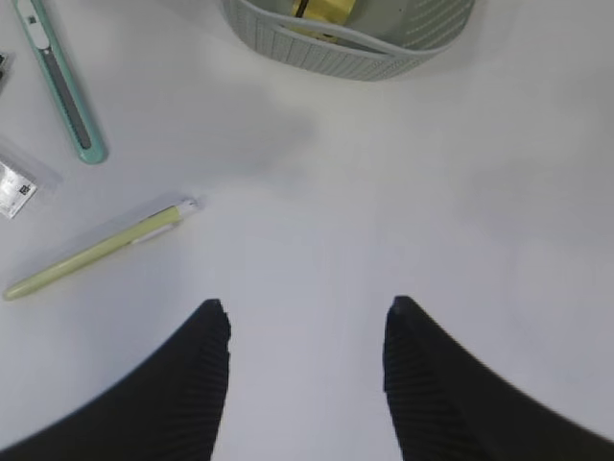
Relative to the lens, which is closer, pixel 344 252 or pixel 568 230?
pixel 344 252

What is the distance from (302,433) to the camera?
328mm

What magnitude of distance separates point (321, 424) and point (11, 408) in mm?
200

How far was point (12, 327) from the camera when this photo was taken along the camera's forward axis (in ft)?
0.985

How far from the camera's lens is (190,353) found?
88mm

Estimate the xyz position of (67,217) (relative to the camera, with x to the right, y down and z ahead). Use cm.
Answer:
(-15.7, 0.3, 30.9)

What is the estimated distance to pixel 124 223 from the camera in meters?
0.315

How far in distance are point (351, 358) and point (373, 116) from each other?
0.176 meters

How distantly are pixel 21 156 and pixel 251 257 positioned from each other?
0.162 meters

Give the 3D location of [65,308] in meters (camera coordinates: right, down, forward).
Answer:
(-0.157, 0.062, 0.306)

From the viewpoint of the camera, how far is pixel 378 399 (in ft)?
1.109

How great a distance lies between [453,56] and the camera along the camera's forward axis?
1.186 ft

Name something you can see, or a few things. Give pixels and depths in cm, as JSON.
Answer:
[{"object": "basket", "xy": [317, 53], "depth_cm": 28.2}, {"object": "knife", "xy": [58, 81], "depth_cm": 30.4}, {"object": "yellow-green pen", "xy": [97, 252], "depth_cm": 30.0}]

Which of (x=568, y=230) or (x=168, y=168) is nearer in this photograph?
(x=168, y=168)

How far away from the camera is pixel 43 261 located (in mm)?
305

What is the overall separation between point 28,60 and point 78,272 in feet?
0.467

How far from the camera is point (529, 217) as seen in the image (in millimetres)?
365

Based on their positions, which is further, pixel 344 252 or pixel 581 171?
pixel 581 171
